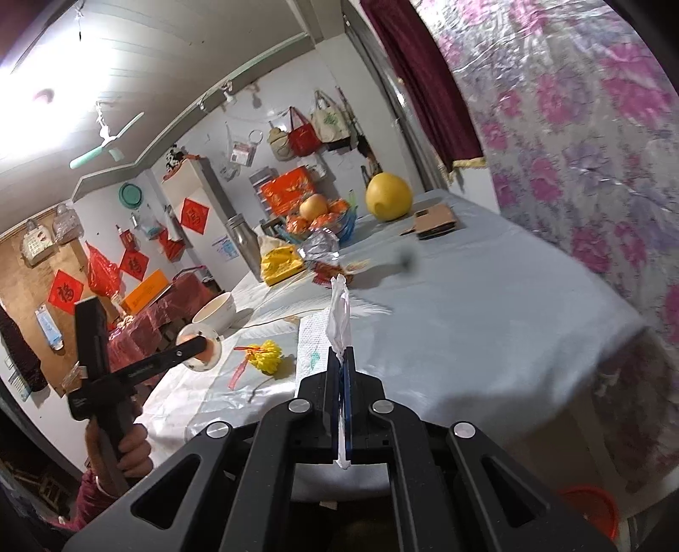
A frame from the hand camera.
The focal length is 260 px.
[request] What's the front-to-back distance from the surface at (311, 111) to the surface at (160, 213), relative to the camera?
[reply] Approx. 45 centimetres
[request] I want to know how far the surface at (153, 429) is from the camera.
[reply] Approx. 32 centimetres
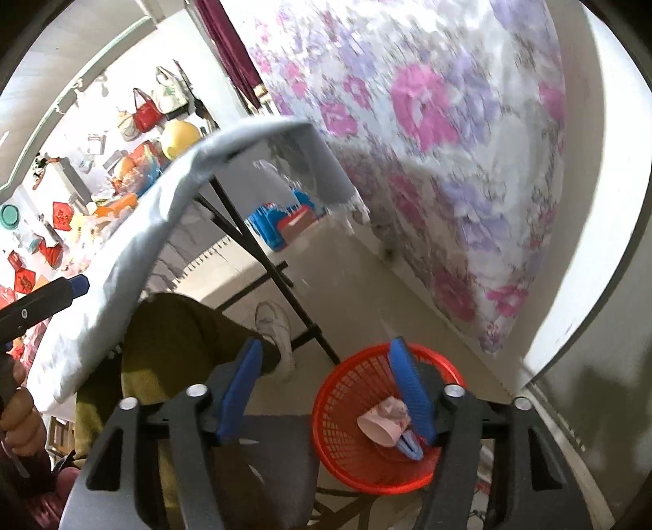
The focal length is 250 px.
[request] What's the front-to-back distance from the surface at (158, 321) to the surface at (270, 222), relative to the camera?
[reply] Approx. 99 centimetres
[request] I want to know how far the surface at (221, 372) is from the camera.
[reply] Approx. 8 centimetres
